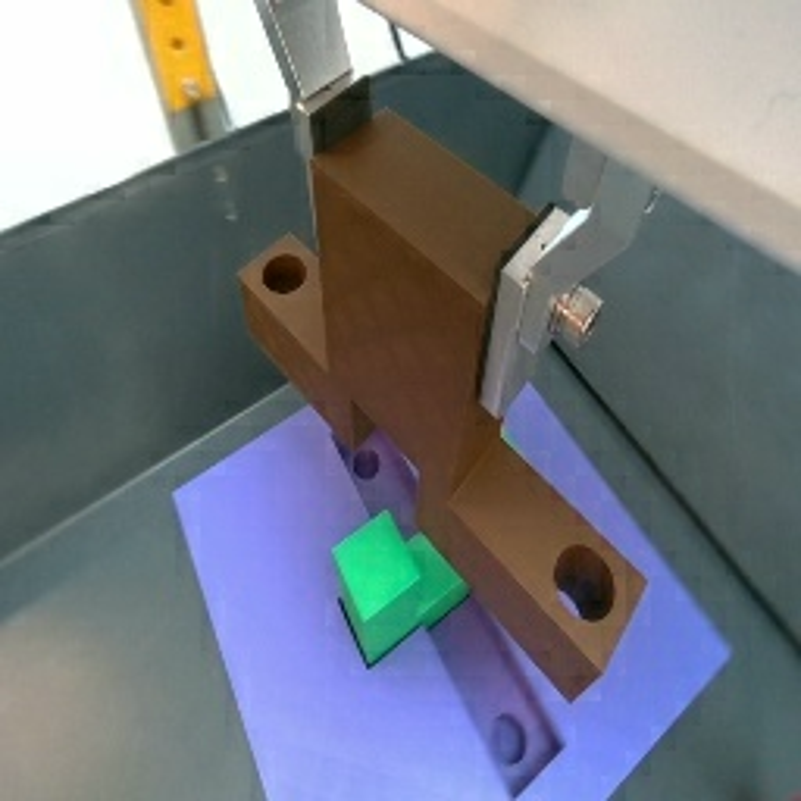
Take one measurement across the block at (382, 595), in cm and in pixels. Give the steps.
Real size ≈ 5.3 cm
Edge pixels: (352, 535), (403, 636)
Apparent size = √((403 - 352)² + (636 - 535)²) = 113 px
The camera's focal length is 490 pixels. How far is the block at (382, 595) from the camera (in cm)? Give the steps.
Depth = focal length · real size / apparent size = 490 · 5.3 / 113 = 23.0 cm
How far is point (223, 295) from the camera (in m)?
0.348
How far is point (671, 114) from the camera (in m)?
0.064
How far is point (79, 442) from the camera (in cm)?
32.9
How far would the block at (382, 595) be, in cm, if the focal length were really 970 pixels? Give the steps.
Depth = focal length · real size / apparent size = 970 · 5.3 / 113 = 45.5 cm
